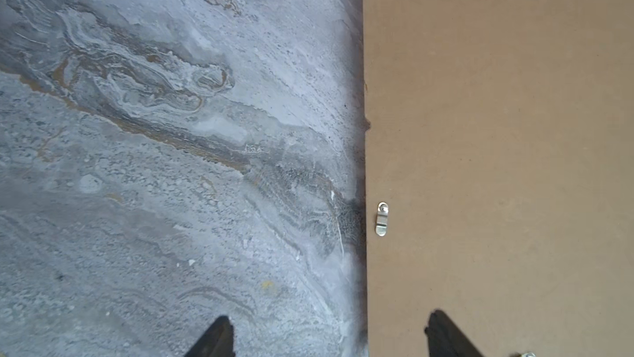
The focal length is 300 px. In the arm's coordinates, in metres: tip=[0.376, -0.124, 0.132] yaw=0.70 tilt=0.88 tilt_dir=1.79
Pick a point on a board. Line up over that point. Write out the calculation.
Board: pixel (557, 139)
Where the gripper would land: (238, 292)
Gap right in the picture ≈ 0.199 m
Gap up in the picture ≈ 0.097 m
Picture right, in the arm's axes = (cos(yaw), sin(yaw)) = (cos(0.70), sin(0.70)) = (0.765, 0.644)
Picture up, in the arm's axes = (-sin(yaw), cos(yaw)) = (-0.644, 0.765)
Move = gap right × picture right + gap up × picture up = 0.199 × (0.765, 0.644) + 0.097 × (-0.644, 0.765) = (0.090, 0.202) m
New position = tip + move = (0.376, -0.124) + (0.090, 0.202) = (0.466, 0.078) m
Length of the move = √(0.090² + 0.202²) = 0.221 m
Lined up already (within 0.02 m)? 0.221 ≥ 0.02, so no
